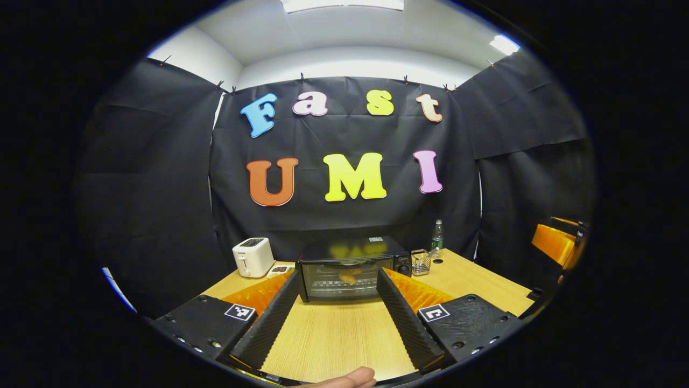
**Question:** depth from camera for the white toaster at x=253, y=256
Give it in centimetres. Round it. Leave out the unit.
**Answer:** 56

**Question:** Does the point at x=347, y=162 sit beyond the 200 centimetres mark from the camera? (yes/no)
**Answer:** No

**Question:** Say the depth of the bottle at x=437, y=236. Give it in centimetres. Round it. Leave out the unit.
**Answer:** 68

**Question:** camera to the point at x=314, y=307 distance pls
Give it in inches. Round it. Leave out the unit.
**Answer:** 16

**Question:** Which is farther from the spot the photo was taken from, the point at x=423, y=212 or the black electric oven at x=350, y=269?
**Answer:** point at x=423, y=212

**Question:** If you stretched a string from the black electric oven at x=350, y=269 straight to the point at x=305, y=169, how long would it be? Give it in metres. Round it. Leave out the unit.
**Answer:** 0.65

